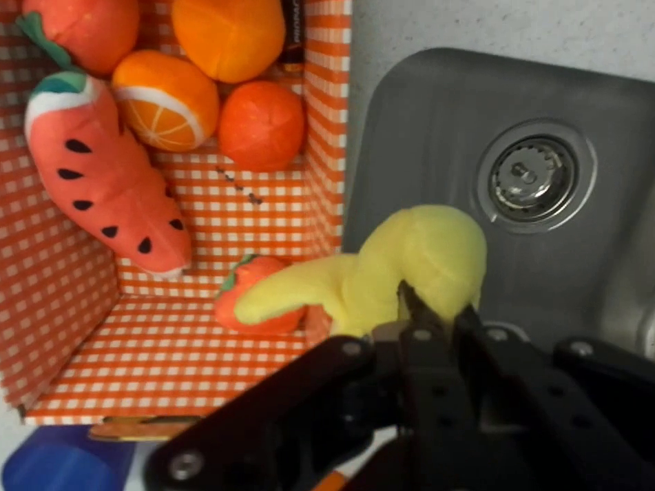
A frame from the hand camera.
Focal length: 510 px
Can you estimate how wide the watermelon plush @ (107, 188) actually is, in inches? Leave out the unit.
=> 2.1
The watermelon plush @ (107, 188) — how long is it, in inches? Leave out the unit.
=> 4.9
